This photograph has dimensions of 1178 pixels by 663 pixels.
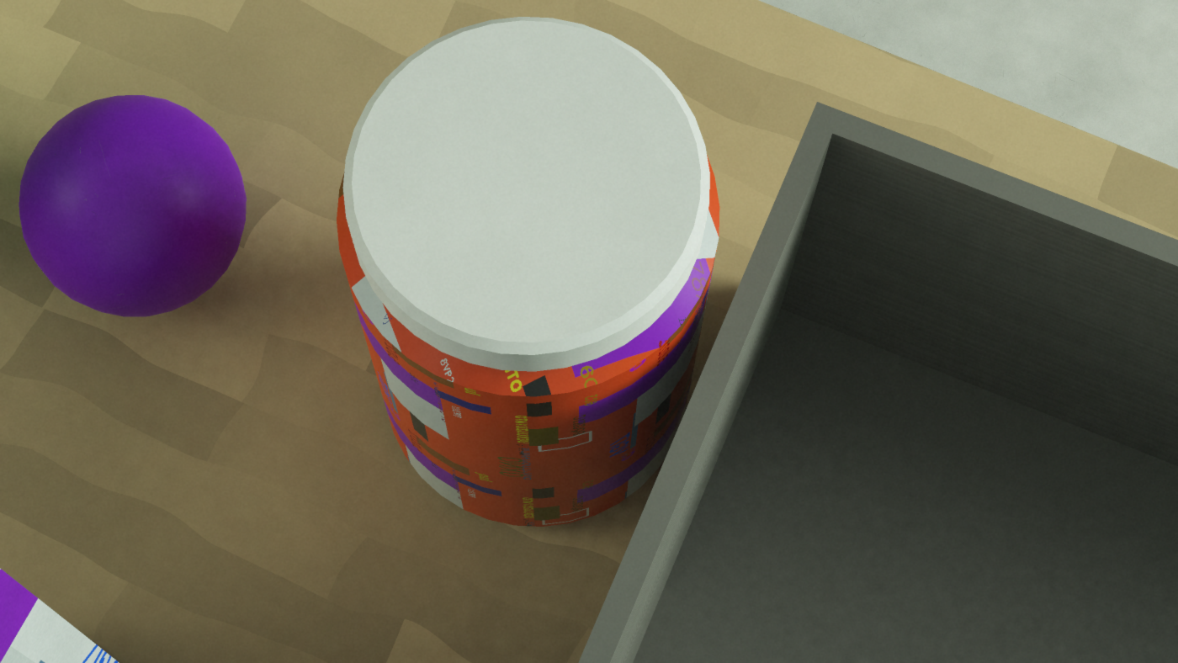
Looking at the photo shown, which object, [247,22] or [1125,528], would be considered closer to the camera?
[1125,528]

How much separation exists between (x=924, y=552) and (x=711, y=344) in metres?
0.081

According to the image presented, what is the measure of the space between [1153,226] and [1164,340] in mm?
103

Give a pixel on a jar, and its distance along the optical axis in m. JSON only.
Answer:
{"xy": [530, 264], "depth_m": 0.413}

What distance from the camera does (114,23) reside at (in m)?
0.591

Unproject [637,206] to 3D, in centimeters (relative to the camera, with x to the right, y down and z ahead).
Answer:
(1.0, -2.6, 41.7)

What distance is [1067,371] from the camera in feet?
1.702

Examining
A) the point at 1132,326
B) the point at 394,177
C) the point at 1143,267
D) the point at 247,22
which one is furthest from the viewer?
the point at 247,22

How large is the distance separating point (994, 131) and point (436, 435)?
0.666ft

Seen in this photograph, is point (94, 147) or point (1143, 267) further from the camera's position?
point (94, 147)

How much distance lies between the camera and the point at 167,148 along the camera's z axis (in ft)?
1.697

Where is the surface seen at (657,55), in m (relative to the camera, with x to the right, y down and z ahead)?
(0.020, -0.080, 0.589)

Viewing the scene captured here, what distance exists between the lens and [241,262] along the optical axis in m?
0.567

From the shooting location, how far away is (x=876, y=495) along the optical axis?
54.4 centimetres

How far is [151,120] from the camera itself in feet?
1.709

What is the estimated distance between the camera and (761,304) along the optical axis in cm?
43.8

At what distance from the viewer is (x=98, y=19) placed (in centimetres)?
59.1

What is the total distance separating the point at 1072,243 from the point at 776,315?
11.5 centimetres
